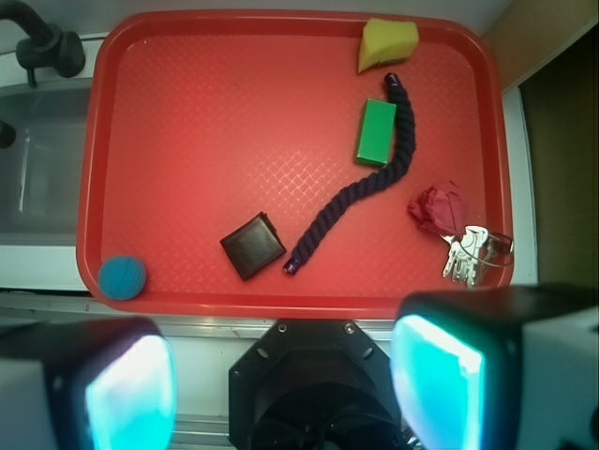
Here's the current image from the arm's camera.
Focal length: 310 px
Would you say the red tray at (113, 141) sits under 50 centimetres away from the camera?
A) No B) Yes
B
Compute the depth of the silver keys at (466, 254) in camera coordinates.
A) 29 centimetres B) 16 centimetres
A
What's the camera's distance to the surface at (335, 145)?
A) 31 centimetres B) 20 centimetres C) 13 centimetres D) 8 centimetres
A
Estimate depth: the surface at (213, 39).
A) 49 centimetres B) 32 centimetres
B
